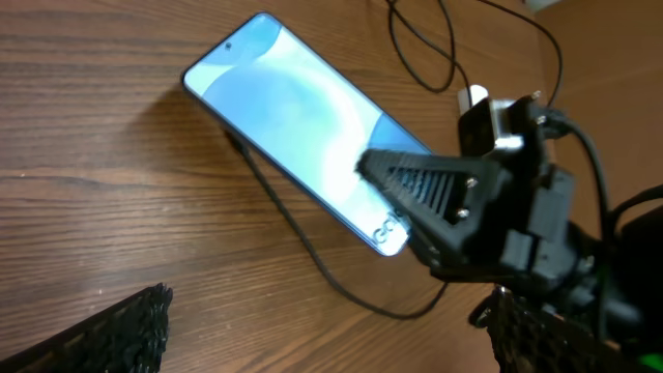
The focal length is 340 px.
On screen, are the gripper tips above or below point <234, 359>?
Above
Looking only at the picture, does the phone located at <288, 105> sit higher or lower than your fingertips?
Higher
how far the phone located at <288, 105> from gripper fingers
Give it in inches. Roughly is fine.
About 5 inches
